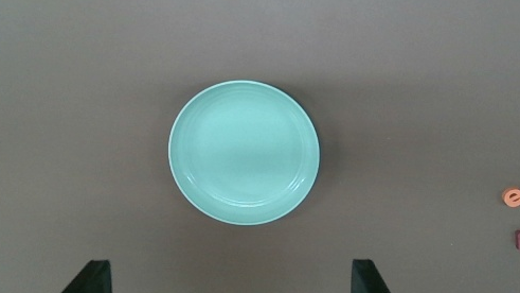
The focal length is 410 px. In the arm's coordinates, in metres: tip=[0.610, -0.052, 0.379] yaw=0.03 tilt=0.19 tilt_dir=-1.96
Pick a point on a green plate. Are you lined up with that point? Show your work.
Green plate: pixel (245, 141)
Going straight down, the gripper lands at: (271, 90)
Gap right in the image ≈ -0.036 m
Gap up in the image ≈ -0.074 m
Image right, in the arm's axes = (cos(yaw), sin(yaw)) = (cos(0.03), sin(0.03)) = (1.000, 0.030)
Image up, in the arm's axes = (-sin(yaw), cos(yaw)) = (-0.030, 1.000)
Move = gap right · image right + gap up · image up = -0.036 · (1.000, 0.030) + (-0.074) · (-0.030, 1.000) = (-0.034, -0.075) m
Goal = tip + move = (0.610, -0.052) + (-0.034, -0.075) = (0.576, -0.127) m
Distance to move = √((-0.034)² + (-0.075)²) = 0.082 m
Lined up (within 0.02 m)? 0.082 ≥ 0.02, so no
